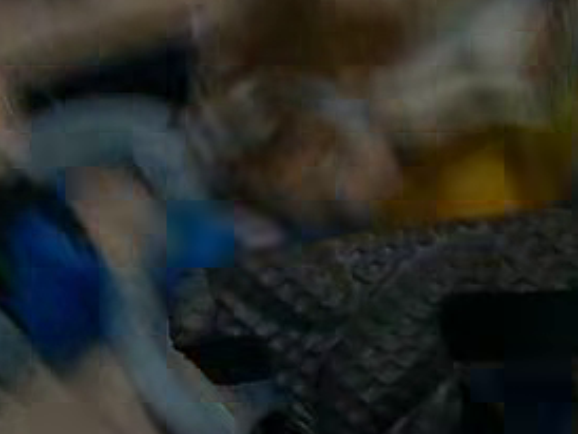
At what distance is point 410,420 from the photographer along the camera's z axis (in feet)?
0.29

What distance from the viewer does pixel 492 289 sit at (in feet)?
0.32

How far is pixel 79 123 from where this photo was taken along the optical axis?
0.17 m

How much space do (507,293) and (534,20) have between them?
0.07m

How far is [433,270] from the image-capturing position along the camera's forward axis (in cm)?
10.0

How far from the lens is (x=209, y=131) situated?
165 millimetres

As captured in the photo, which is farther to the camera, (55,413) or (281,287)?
(55,413)

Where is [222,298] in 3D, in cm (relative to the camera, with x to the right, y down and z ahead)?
(-0.8, 1.0, 10.7)

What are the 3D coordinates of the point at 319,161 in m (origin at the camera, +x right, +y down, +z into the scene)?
(0.005, -0.010, 0.154)

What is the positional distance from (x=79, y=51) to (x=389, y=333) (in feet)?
0.42

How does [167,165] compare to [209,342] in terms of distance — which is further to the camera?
[167,165]

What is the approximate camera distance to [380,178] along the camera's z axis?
0.15 meters

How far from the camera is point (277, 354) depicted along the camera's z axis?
10.1cm

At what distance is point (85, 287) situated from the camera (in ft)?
0.50

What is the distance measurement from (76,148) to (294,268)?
77 millimetres

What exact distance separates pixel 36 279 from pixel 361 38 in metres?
0.07

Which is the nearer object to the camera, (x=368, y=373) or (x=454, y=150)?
(x=368, y=373)

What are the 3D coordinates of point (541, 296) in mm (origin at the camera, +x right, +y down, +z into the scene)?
(28, 9, 96)

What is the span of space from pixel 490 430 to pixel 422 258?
0.02 metres

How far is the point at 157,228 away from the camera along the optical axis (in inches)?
6.17

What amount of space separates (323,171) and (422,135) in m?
0.02
